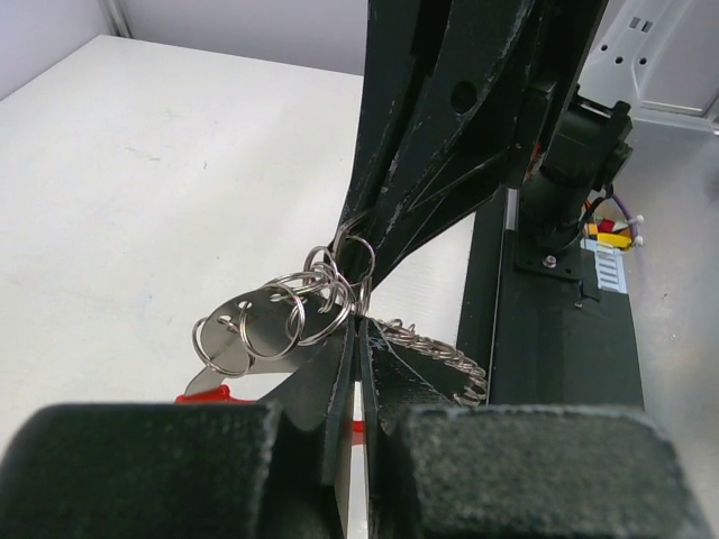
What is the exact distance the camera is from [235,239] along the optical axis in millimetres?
483

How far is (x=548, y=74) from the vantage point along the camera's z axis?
0.483ft

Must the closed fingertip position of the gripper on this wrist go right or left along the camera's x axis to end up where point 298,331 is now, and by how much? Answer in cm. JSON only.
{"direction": "left", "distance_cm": 2.0}

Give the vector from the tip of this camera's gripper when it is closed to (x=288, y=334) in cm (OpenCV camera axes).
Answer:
(-2.3, 0.2, 0.0)

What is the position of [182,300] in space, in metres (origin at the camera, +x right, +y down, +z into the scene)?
(-0.176, 0.023, 0.431)

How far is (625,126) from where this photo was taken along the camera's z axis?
0.390 metres

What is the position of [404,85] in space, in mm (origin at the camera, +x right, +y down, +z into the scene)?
(14, -60, 139)

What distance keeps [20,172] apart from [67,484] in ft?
2.170

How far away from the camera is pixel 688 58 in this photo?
625 millimetres

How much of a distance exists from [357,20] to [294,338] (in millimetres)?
687

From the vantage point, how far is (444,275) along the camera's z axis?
0.465 m

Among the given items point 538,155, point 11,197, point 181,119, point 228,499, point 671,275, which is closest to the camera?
point 228,499

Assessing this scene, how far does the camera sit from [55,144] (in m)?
0.575

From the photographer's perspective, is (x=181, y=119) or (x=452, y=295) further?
(x=181, y=119)

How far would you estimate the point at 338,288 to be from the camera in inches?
6.18

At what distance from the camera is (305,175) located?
551 mm

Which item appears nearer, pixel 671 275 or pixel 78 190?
pixel 671 275

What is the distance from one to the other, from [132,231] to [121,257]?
0.123 ft

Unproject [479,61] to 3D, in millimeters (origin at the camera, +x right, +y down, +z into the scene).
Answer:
(33, -61, 124)

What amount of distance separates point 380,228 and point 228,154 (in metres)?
0.478

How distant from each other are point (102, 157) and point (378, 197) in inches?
21.46

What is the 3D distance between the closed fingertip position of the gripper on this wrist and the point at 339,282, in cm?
1.8

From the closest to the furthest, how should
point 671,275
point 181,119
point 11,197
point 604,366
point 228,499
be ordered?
point 228,499
point 604,366
point 671,275
point 11,197
point 181,119

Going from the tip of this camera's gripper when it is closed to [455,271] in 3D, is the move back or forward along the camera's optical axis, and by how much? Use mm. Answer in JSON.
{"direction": "forward", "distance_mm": 320}

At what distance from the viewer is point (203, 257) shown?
0.465m

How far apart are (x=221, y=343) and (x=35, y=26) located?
79.3cm

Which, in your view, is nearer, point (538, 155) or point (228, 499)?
point (228, 499)
